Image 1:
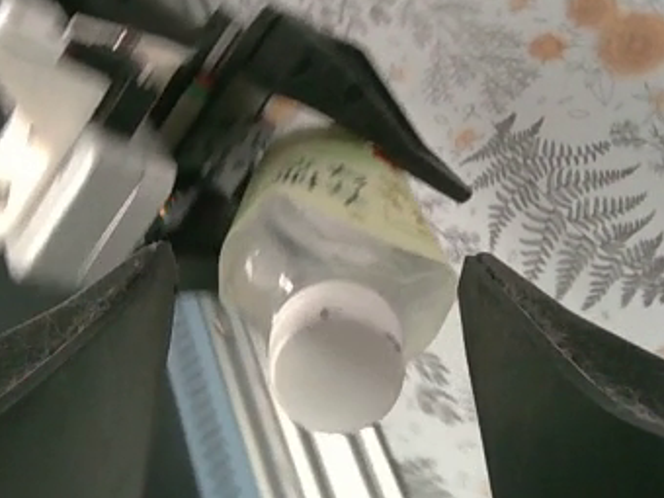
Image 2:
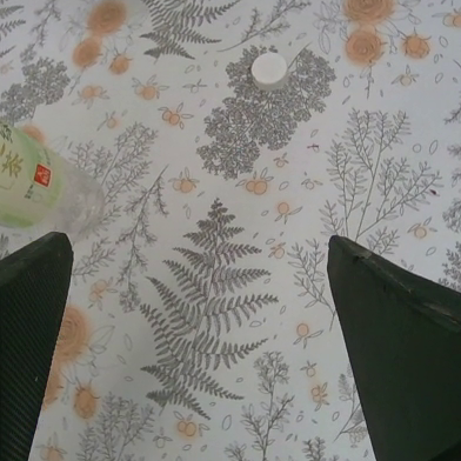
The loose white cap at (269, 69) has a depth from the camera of thirty-seven centimetres.
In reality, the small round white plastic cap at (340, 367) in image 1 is three centimetres wide.
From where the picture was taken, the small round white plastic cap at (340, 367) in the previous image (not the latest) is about sixteen centimetres away.
